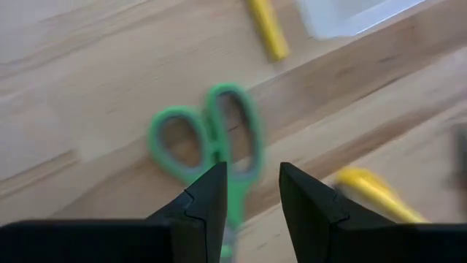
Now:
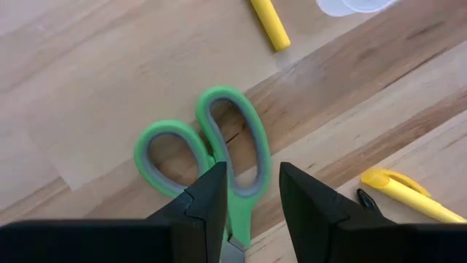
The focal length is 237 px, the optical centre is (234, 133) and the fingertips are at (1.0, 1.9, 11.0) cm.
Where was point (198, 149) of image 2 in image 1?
[203, 135]
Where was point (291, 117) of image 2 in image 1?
[283, 116]
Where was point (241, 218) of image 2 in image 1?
[236, 199]
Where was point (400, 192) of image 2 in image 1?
[370, 189]
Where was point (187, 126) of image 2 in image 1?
[197, 113]
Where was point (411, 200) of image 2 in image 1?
[379, 197]
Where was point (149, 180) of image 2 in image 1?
[157, 159]
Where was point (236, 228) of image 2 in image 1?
[232, 209]
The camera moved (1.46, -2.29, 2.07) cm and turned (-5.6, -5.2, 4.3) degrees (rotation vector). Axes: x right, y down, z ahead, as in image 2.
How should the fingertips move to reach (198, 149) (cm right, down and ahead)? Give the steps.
Match in image 1: (203, 135)
Lens distortion: small
Corrected for the turn = (203, 135) rotated by (5.6, 5.2, -4.3) degrees = (224, 113)
Shift in y = 113 - 149 = -36 px
Pixels from centre = 113 - 133 = -20 px
Depth = (focal length * move down - pixels from centre * move ahead) / shift = (237 * (-2.29) - (-20) * 2.07) / (-36) = (-542.73 - (-41.4)) / (-36) = -501.33 / (-36) = 13.9 cm
Right of the camera = (x - centre x) * depth / focal length = (198 - 234) * 13.9 / 237 = -2.1 cm
Down from the camera = (y - centre y) * depth / focal length = (149 - 133) * 13.9 / 237 = 0.9 cm
From the fingertips = (right, down, depth) - fingertips = (-2.1, 0.9, 13.9) - (1.0, 1.9, 11.0) = (-3.1, -1.0, 2.9) cm
If I closed now, would that point be between the fingertips? no
